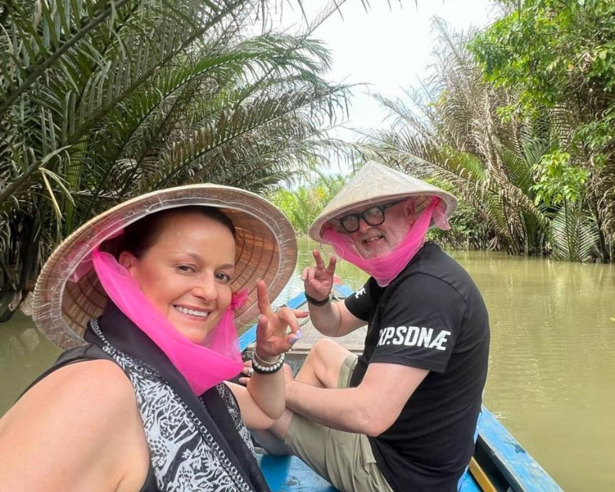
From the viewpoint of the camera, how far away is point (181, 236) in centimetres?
101

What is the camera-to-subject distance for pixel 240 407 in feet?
4.57

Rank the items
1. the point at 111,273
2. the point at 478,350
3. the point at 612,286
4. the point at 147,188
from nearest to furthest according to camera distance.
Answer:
the point at 111,273
the point at 478,350
the point at 147,188
the point at 612,286

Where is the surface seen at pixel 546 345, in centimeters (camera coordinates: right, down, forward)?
(242, 101, 527)

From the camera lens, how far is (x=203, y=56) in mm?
4820

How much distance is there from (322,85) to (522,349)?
3.69m

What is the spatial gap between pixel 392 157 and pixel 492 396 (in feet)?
29.3

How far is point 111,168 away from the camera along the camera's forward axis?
15.9 ft

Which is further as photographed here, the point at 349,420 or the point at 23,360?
the point at 23,360

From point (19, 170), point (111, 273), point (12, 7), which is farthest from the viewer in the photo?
point (19, 170)

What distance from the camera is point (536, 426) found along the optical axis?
11.1 ft

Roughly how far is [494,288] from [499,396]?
5.53 meters

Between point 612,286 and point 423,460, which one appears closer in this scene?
point 423,460

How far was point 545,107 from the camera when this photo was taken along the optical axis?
9.08 metres

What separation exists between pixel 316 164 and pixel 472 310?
7.53m

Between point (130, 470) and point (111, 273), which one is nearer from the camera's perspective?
point (130, 470)

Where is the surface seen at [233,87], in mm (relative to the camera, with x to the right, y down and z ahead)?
(-1051, -2246, 7391)

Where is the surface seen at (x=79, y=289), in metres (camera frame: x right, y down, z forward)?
(-0.52, 0.10, 1.18)

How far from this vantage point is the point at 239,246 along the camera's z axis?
144 centimetres

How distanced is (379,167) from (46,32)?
1.89 meters

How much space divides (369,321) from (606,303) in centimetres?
680

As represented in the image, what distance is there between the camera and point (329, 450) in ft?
5.78

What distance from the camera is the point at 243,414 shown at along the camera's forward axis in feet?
4.55
